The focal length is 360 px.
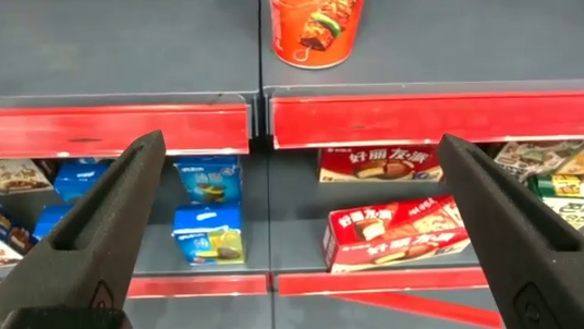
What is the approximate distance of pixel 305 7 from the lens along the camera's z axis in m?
0.228

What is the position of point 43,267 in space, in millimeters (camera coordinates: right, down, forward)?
(-50, 21, 70)

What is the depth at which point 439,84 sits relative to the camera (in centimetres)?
26.6

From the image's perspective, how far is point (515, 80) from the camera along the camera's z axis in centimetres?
26.9

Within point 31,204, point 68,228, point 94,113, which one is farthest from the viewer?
point 31,204

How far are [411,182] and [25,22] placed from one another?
0.575 meters

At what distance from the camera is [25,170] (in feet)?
1.711

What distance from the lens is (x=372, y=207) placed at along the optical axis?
50.9 centimetres

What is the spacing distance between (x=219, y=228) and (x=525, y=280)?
0.426 m

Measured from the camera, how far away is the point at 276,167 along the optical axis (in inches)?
25.58

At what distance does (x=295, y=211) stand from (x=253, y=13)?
1.191 ft

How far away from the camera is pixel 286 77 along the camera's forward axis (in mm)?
267

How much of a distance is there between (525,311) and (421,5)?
30.3cm

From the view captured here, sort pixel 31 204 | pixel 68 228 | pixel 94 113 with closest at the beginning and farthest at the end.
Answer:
pixel 68 228 < pixel 94 113 < pixel 31 204

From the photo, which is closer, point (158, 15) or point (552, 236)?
point (552, 236)

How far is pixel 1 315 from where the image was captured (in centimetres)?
6.1

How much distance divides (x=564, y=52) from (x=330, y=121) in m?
0.197

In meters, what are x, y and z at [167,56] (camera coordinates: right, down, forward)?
(-0.101, -0.088, 0.281)

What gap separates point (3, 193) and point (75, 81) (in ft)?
1.432

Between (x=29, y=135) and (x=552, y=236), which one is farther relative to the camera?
(x=29, y=135)

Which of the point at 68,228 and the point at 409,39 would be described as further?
the point at 409,39

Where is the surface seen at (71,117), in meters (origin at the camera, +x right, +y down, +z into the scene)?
(-0.161, -0.035, 0.252)

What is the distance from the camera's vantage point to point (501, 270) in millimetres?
92
